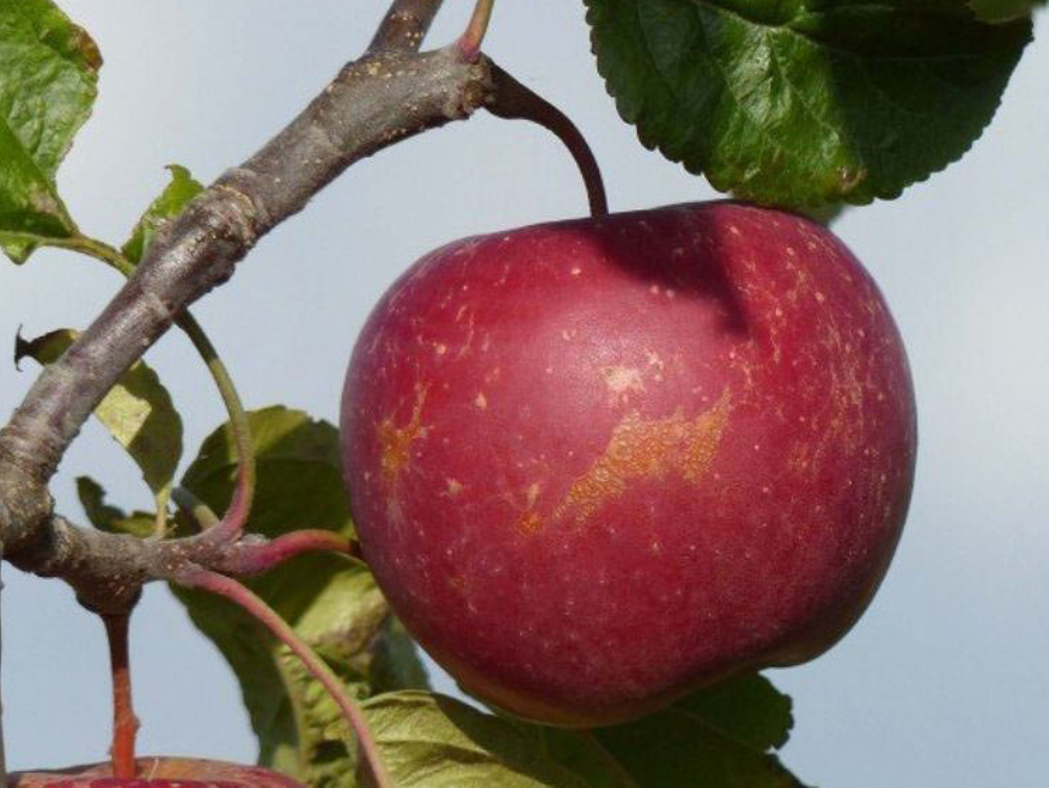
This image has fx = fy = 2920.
<question>How far back from the lens is the red apple at (629, 452)? No need to be exact.</question>
<answer>~15in</answer>
<question>Give your best guess for how wide the red apple at (629, 452) is. No need to be exact.</question>
<answer>~3in</answer>
